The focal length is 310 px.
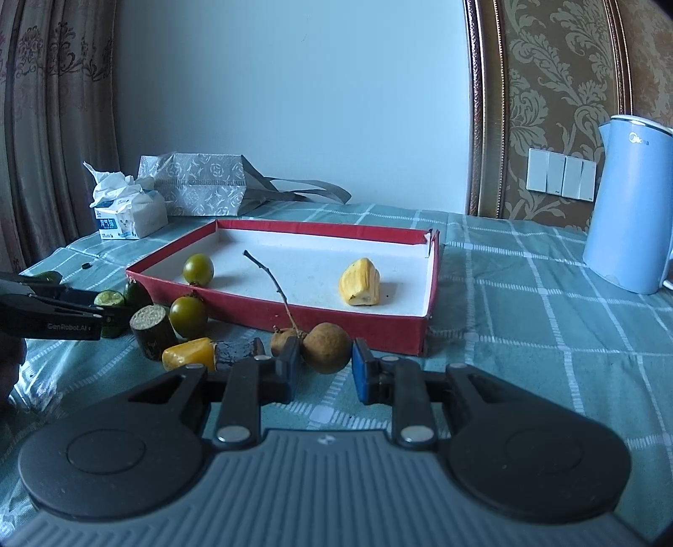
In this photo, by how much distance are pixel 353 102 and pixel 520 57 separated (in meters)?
0.421

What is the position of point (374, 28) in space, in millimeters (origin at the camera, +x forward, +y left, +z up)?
(590, -118, 577)

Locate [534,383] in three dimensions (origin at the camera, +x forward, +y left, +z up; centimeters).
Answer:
(18.1, -15.3, -8.5)

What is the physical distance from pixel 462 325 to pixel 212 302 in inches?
8.68

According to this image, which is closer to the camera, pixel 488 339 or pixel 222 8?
pixel 488 339

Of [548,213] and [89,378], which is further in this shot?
[548,213]

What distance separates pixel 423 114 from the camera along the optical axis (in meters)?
0.645

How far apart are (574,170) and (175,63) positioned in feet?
3.891

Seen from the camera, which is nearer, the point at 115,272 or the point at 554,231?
the point at 115,272

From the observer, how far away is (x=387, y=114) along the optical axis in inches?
26.62

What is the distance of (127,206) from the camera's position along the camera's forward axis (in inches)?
18.88

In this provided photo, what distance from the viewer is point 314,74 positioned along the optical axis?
0.694m

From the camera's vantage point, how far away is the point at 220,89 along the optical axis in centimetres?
79.7

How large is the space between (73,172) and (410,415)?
121.6cm

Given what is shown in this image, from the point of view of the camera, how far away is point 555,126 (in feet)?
1.561

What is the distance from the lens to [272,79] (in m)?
0.736

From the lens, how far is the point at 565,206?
1.739 ft
